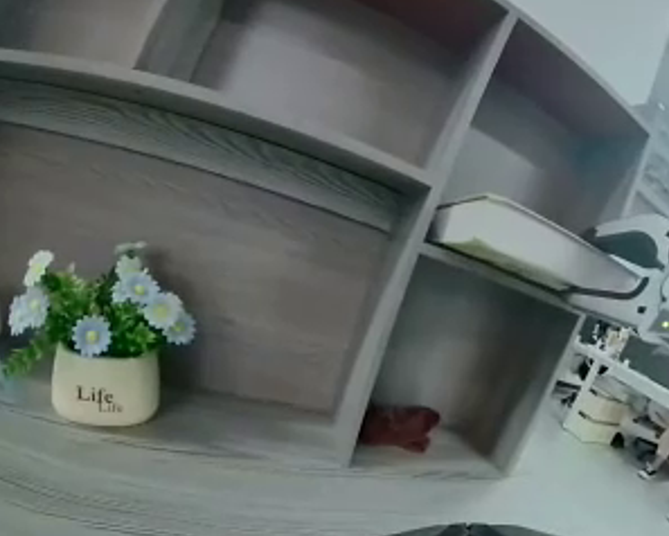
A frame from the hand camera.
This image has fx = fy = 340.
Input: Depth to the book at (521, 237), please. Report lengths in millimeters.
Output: 271
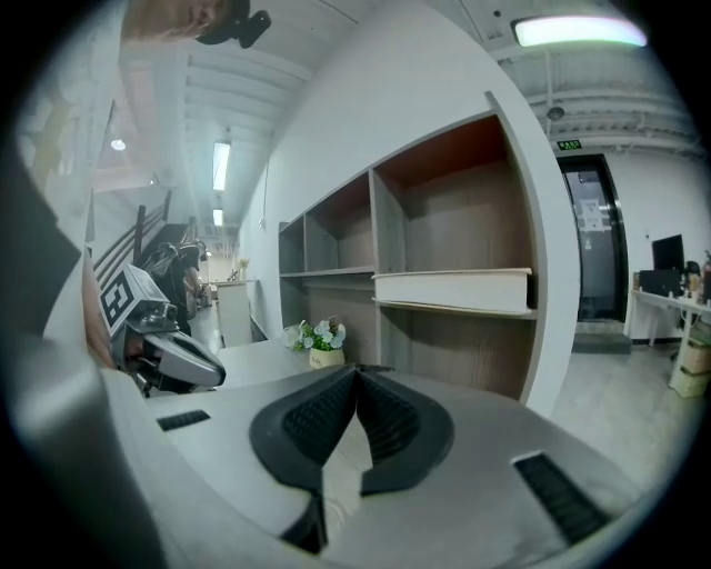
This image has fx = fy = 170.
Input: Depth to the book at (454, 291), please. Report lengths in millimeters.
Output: 195
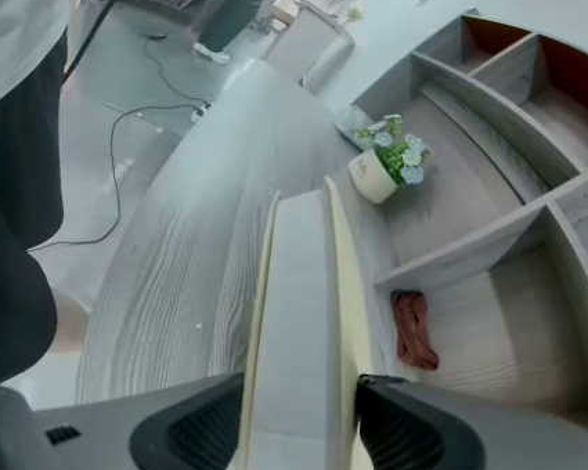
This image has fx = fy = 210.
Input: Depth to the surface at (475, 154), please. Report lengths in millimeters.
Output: 374
